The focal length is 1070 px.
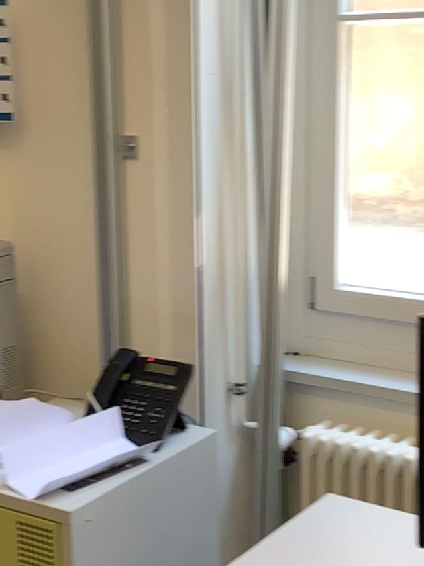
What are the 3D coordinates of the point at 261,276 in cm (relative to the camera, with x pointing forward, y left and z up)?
(259, -12, 1)

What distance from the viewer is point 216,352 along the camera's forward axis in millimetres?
2594

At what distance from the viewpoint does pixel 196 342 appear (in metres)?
2.57

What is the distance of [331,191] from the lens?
2770mm

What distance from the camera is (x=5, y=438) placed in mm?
2264

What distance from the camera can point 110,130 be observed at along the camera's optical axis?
8.26ft

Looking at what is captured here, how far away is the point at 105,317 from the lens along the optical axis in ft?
8.78

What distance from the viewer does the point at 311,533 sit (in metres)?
2.07

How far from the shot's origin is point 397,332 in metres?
2.83

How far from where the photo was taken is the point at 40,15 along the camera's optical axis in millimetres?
2583
